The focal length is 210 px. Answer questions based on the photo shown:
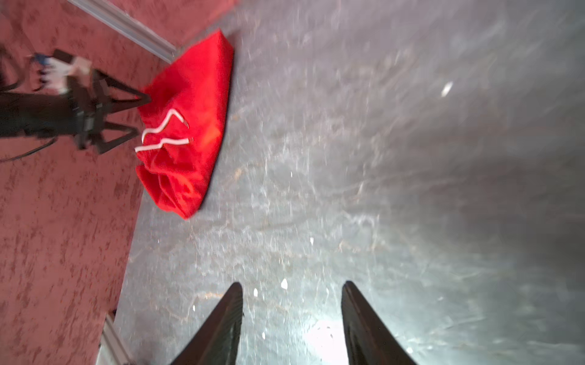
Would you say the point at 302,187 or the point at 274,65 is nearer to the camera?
the point at 302,187

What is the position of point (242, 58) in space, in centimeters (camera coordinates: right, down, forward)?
(-8.7, -20.9, 38.3)

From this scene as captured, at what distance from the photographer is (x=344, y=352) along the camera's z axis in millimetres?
186

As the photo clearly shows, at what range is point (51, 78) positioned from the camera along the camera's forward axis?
0.32 m

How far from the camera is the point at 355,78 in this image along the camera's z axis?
232 mm

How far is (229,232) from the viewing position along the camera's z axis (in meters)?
0.31

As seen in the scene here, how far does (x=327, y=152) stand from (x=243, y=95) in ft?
0.67

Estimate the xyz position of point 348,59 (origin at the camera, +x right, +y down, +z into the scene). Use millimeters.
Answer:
(70, -131, 243)

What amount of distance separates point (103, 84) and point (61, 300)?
0.51m

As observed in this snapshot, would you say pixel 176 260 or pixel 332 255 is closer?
pixel 332 255

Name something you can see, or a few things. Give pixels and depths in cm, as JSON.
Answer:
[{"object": "red shorts", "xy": [189, 126], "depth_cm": 41.3}]

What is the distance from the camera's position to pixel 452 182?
0.16 m

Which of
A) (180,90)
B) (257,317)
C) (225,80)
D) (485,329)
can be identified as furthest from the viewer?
(180,90)

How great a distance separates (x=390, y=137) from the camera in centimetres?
19.7

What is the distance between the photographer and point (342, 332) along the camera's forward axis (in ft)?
0.62

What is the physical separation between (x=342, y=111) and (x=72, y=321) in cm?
76.0

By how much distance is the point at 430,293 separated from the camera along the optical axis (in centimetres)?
15.8

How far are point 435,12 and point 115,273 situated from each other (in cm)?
81.7
